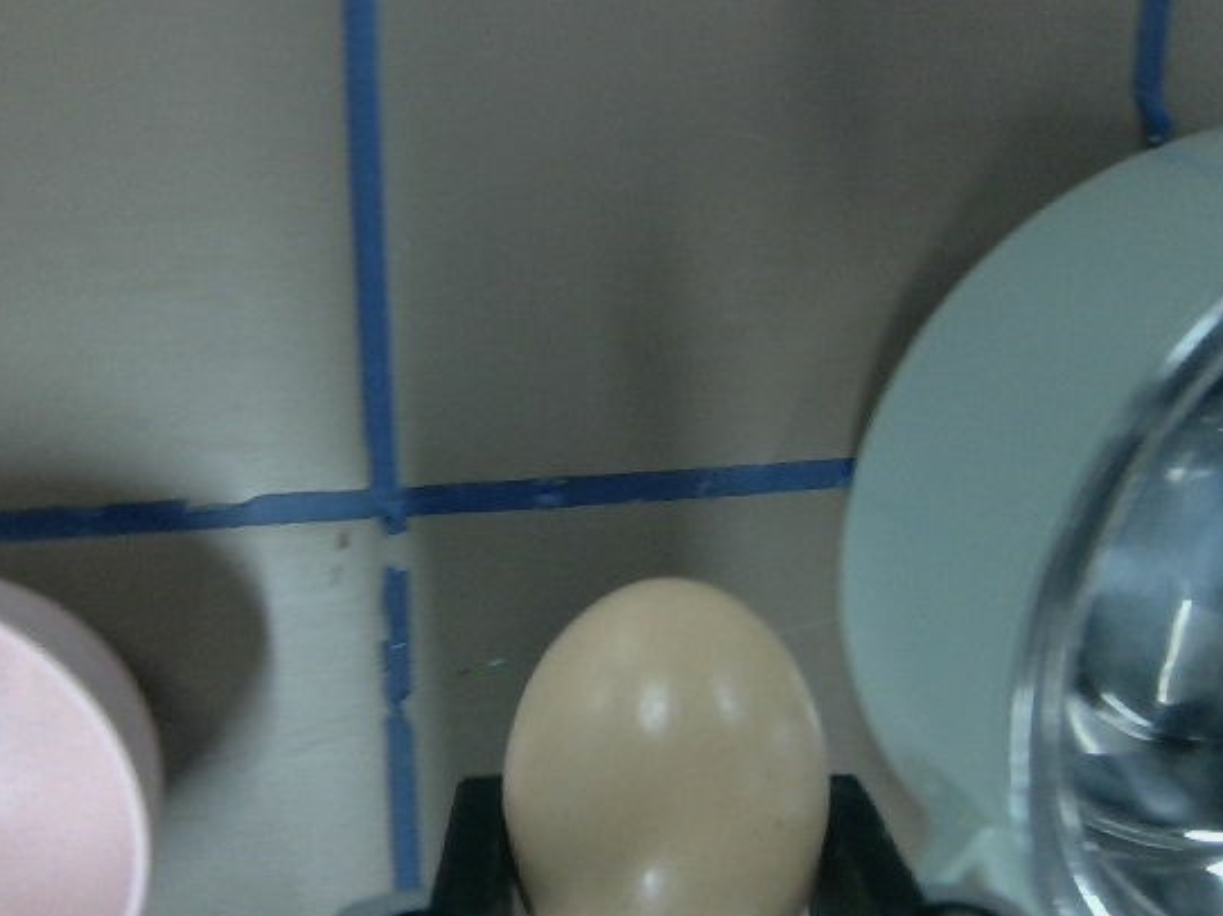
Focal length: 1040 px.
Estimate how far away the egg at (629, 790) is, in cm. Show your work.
Physical span ≈ 4.3 cm
Edges: (504, 790), (826, 790)
Span in pixels = 826 − 504 = 322 px
Distance from the camera = focal length × physical span / span in pixels = 1040 × 4.3 / 322 = 13.9 cm
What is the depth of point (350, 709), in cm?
34.9
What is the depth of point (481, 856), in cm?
13.4
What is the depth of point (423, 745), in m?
0.353
